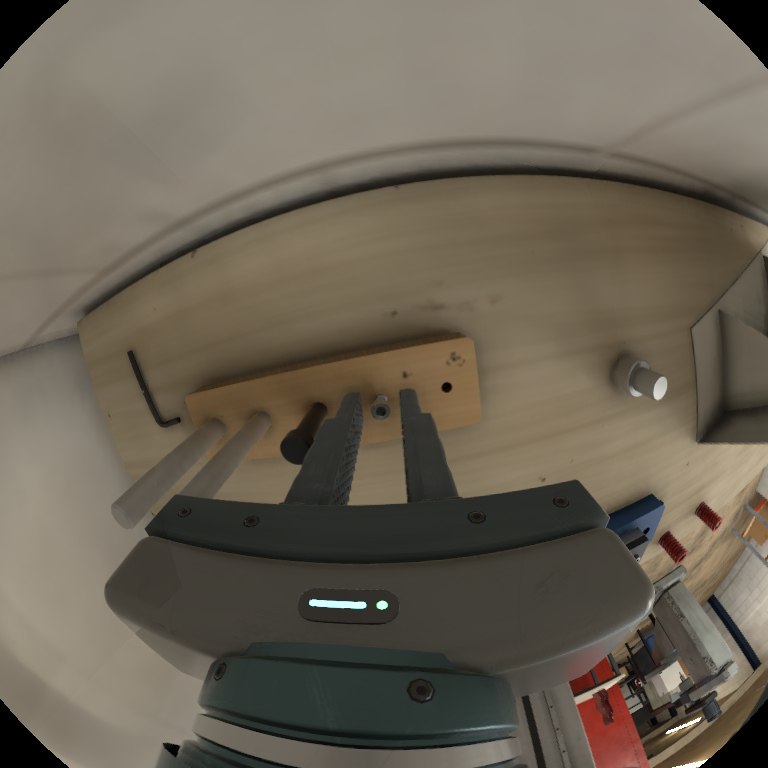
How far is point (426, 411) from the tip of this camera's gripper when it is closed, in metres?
0.04

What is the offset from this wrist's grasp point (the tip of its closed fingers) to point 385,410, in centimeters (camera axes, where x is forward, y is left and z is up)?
(-0.6, -0.3, -0.2)

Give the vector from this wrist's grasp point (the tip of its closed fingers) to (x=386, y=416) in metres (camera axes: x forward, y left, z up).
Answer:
(-0.005, -0.004, -0.006)

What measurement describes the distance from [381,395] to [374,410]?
23 mm

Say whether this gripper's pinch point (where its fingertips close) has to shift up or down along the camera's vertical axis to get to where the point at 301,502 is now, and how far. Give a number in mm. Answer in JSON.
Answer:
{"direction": "down", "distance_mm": 24}

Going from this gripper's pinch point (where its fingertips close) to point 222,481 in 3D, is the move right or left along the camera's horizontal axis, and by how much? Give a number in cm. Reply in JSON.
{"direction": "left", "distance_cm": 9.2}

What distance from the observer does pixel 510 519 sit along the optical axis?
0.209 feet

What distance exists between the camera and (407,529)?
0.214ft

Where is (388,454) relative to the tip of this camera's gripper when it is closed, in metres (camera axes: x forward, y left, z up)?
(0.063, -0.006, -0.049)

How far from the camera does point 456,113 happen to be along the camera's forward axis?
11.4 centimetres

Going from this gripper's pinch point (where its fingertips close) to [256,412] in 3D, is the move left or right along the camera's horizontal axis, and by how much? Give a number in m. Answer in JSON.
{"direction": "left", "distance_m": 0.104}

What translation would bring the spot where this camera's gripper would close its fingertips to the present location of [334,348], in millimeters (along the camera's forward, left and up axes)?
(34, 39, 45)

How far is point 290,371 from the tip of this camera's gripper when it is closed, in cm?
7.4

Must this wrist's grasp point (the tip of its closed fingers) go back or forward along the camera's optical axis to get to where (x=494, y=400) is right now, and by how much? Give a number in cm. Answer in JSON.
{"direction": "forward", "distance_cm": 4.6}

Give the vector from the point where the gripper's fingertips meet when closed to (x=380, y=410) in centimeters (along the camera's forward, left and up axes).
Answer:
(-0.1, 0.1, -0.3)

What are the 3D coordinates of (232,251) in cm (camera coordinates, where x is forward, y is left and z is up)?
(21.8, 13.0, 11.4)

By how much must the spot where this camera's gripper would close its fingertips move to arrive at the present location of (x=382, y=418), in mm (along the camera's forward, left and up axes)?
(-4, -1, -8)

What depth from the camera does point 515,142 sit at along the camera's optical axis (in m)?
0.15
